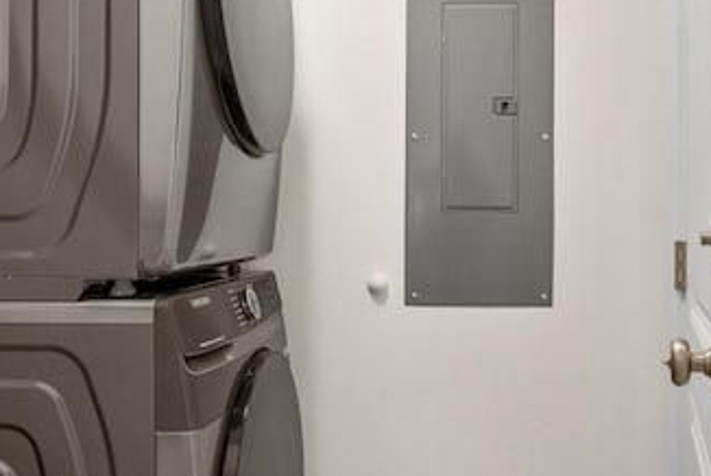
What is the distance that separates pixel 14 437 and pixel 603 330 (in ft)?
5.17

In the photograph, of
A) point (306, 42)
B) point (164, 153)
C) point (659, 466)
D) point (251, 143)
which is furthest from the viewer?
point (306, 42)

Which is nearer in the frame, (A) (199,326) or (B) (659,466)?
(A) (199,326)

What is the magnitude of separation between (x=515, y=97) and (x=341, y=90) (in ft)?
1.66

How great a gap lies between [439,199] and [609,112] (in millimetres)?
551

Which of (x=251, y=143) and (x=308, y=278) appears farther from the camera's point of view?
(x=308, y=278)

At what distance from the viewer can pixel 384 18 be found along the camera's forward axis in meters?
2.28

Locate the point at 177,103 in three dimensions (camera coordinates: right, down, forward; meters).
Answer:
(-0.28, -0.21, 1.26)

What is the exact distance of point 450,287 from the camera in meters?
2.26

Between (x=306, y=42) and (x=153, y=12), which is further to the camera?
(x=306, y=42)

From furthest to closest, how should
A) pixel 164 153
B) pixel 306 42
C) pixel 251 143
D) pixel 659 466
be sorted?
pixel 306 42, pixel 659 466, pixel 251 143, pixel 164 153

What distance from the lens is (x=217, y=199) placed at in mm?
1451

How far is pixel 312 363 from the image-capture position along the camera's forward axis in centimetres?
230

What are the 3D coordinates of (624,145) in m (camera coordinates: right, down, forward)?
(0.78, -0.27, 2.22)

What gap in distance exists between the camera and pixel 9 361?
1.24 metres

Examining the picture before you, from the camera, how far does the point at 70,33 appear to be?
4.06ft

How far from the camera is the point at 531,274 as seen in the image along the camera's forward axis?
224cm

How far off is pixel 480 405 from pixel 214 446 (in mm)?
1118

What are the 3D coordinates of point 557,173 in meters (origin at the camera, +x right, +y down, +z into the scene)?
(0.58, -0.19, 2.23)

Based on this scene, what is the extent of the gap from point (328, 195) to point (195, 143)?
100cm

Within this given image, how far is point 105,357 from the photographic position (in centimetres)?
122

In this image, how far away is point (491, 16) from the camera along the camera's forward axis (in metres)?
2.23

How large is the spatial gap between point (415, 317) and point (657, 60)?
0.97 meters
